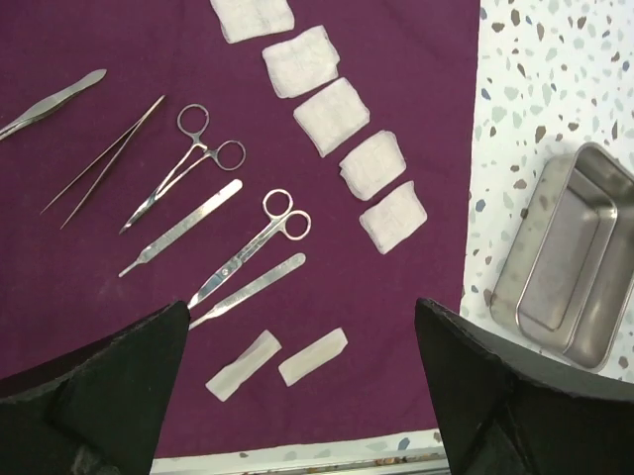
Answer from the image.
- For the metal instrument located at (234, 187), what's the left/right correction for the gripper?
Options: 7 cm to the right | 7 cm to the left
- 7 cm to the left
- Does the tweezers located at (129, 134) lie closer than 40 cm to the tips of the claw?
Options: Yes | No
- Yes
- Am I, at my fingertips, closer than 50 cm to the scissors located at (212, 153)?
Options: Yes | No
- Yes
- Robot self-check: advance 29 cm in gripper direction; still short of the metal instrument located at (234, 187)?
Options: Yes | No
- No
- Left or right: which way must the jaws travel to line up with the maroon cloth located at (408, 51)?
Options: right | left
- right
